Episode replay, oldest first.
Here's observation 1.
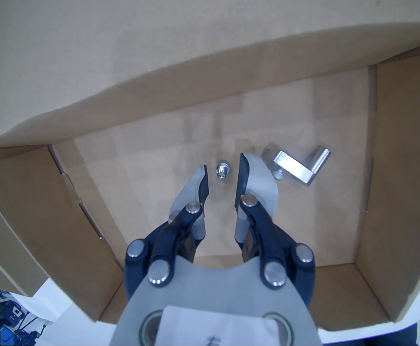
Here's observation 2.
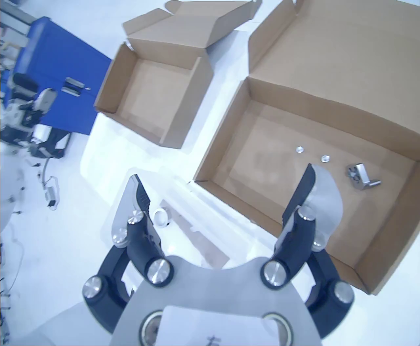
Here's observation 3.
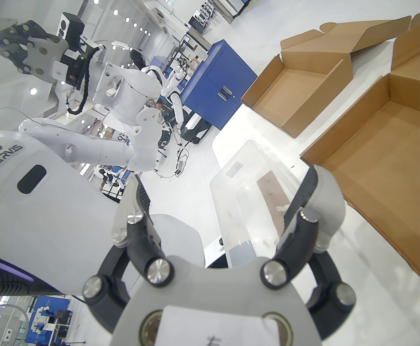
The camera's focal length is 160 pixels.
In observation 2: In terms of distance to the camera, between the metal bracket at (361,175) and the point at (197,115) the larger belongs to the point at (197,115).
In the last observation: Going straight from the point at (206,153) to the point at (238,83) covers 129 centimeters.
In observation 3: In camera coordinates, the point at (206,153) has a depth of 252 centimeters.
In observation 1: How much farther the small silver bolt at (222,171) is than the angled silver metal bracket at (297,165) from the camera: 2 centimeters.
